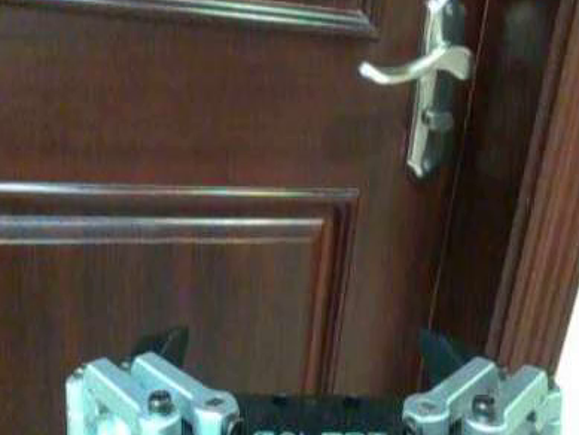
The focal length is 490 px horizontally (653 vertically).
Answer this for the image: point x=301, y=353 closer to the camera than point x=143, y=209? Return a boolean. -> False
Which one's nearer, point x=234, y=142 or point x=244, y=380? -> Point x=234, y=142.
Estimate how far point x=234, y=32 lies from point x=244, y=380 in the physical scene. -> 291 millimetres.
